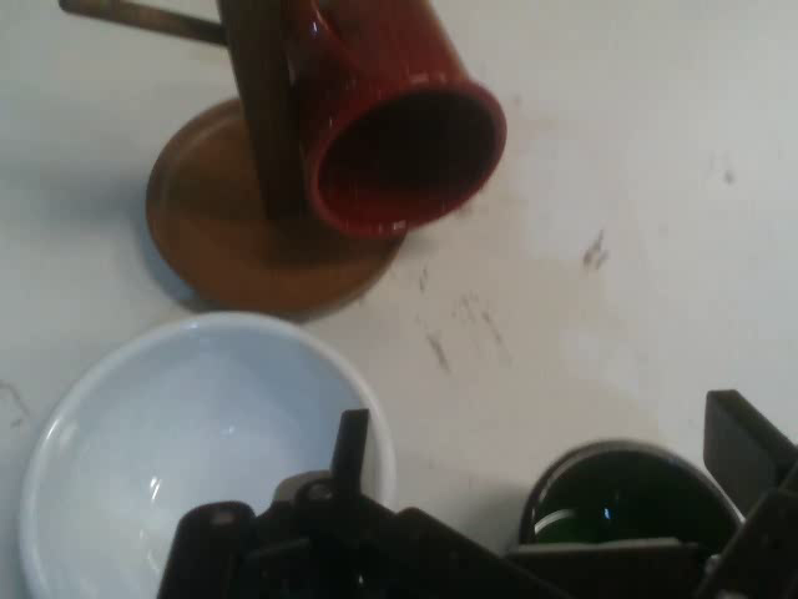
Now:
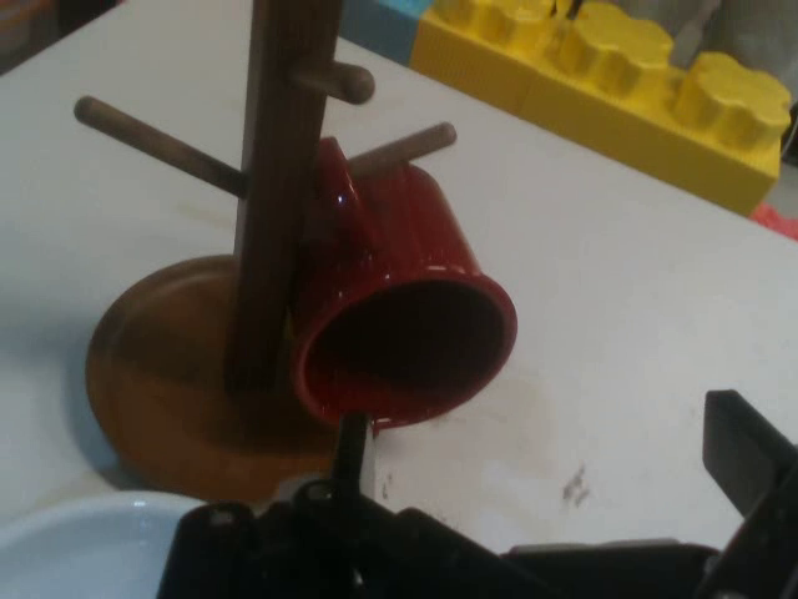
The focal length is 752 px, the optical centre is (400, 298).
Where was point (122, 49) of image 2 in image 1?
out of view
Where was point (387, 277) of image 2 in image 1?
[371, 98]
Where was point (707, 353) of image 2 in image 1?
[731, 100]
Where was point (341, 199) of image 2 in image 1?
[315, 27]
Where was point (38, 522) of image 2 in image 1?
[132, 349]
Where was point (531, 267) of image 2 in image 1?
[546, 45]
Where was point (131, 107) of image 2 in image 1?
out of view
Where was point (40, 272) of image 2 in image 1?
[90, 141]
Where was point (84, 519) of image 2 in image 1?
[168, 342]
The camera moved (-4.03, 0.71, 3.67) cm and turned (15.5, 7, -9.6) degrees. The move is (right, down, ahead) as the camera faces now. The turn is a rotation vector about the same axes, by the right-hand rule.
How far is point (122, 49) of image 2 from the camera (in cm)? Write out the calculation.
In image 1: out of view, so can't triangulate
Depth by eye ~ 55.8 cm
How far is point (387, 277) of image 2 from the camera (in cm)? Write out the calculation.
In image 1: (371, 98)
Lens distortion: small
Corrected for the turn = (371, 98) rotated by (-15.5, -7, 9.6) degrees = (297, 295)
Disparity in x = 297 - 387 = -90 px
Pixels from centre = 297 - 400 = -103 px
Depth = (focal length * move right - pixels from centre * move ahead) / disparity = (752 * (-4.03) - (-103) * 3.67) / (-90) = (-3030.56 - (-378.01)) / (-90) = -2652.55 / (-90) = 29.5 cm
